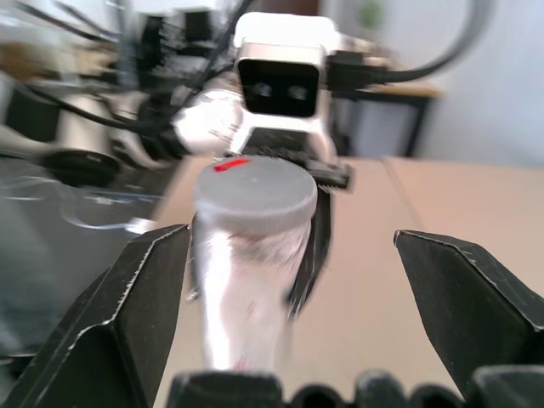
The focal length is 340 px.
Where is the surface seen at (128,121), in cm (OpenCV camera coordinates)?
(-11.8, -6.9, 28.2)

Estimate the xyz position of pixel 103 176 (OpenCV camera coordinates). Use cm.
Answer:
(-15.4, -2.6, 31.2)

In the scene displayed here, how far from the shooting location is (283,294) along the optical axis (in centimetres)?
13.3

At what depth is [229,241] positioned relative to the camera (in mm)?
117

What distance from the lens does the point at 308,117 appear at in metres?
0.181

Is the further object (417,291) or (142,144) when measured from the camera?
(142,144)

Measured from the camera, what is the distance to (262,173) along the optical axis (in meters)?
0.134

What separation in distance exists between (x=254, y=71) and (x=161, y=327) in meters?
0.125

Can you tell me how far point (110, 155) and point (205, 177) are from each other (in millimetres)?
205

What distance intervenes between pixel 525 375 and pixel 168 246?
0.073 m

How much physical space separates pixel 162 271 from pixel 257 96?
121 mm

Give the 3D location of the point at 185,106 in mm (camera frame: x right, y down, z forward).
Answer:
(-66, -77, 266)

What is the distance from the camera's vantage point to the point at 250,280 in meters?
0.123

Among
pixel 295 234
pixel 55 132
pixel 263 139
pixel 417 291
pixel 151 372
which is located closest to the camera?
pixel 151 372

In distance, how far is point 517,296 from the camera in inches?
2.45

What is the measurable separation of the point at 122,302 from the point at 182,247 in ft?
0.109

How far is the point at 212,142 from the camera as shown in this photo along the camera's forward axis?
275mm

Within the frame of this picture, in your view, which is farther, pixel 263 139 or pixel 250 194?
pixel 263 139

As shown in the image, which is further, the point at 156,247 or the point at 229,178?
the point at 229,178

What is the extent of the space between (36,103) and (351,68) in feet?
0.858

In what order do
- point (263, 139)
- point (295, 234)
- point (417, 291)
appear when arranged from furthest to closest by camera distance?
point (263, 139)
point (295, 234)
point (417, 291)

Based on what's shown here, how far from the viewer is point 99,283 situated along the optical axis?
0.065 metres

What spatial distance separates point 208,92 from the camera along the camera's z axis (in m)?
0.258
